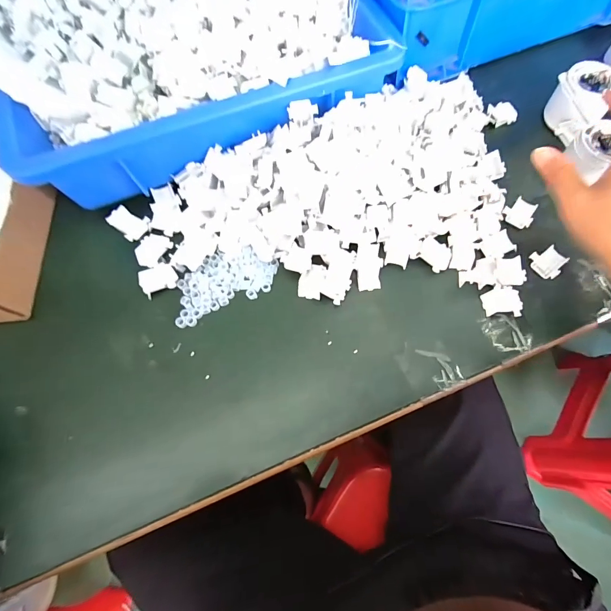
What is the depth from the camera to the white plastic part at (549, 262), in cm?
34.3
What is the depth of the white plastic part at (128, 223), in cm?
36.4
